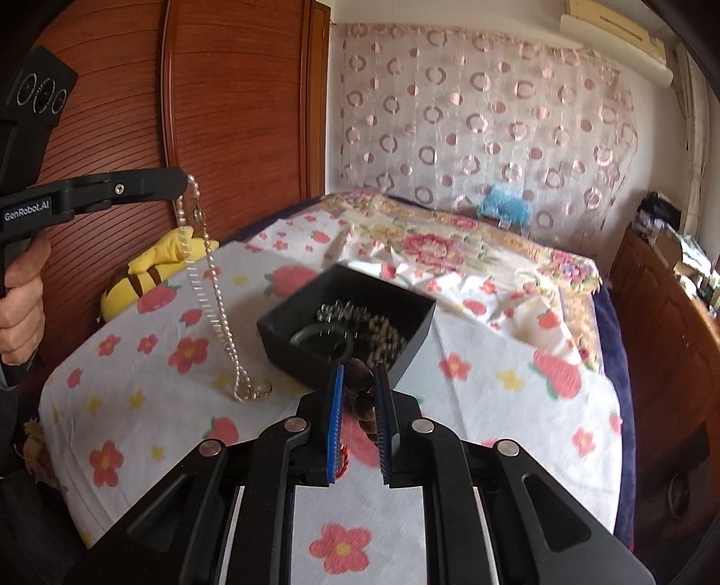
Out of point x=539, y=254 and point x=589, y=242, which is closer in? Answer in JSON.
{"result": "point x=539, y=254"}

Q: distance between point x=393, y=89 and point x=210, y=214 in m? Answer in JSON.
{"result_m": 1.63}

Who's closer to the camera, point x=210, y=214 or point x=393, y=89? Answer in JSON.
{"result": "point x=210, y=214"}

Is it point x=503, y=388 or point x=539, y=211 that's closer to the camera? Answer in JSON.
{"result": "point x=503, y=388"}

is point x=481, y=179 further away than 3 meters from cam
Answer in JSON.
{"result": false}

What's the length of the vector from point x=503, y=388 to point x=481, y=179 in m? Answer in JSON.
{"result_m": 1.90}

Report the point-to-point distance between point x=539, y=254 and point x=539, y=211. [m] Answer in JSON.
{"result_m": 0.80}

